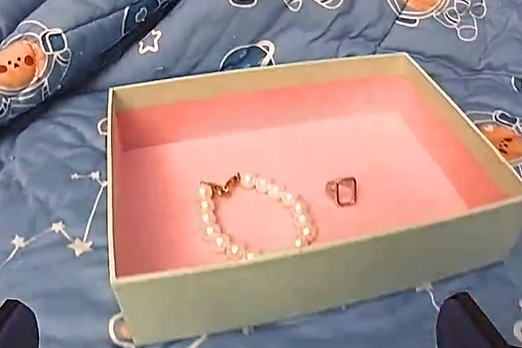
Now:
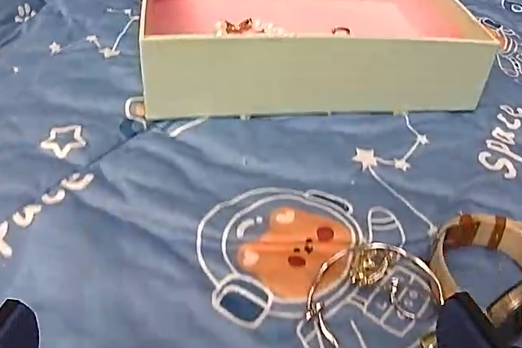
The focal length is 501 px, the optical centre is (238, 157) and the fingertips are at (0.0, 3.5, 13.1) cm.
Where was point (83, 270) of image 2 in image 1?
out of view
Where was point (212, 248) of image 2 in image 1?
out of view
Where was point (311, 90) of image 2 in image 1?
[321, 291]
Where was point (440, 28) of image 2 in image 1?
[458, 166]
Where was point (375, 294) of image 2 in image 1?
out of view
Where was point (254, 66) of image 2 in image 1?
[253, 287]
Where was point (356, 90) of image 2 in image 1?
[372, 278]
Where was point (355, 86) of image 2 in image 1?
[370, 275]
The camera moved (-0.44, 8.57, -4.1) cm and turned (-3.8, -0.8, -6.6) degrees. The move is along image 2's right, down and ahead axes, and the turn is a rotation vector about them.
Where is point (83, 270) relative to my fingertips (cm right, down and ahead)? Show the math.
Match in image 1: out of view, so can't triangulate
Estimated depth ≈ 18.2 cm
Right of the camera ≈ -5.9 cm
Down from the camera ≈ 4.4 cm
Offset = (right, down, depth) - fingertips = (-5.9, 4.4, 18.2) - (0.0, 3.5, 13.1) = (-5.9, 0.9, 5.1) cm
Would the fingertips close on that exact spot? no
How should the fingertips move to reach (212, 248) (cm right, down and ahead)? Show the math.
Match in image 1: out of view, so can't triangulate
Estimated depth ≈ 19.7 cm
Right of the camera = (x - centre x) * depth / focal length = (212 - 238) * 19.7 / 501 = -1.0 cm
Down from the camera = (y - centre y) * depth / focal length = (248 - 157) * 19.7 / 501 = 3.6 cm
Offset = (right, down, depth) - fingertips = (-1.0, 3.6, 19.7) - (0.0, 3.5, 13.1) = (-1.0, 0.1, 6.6) cm
Would the fingertips close on that exact spot? no
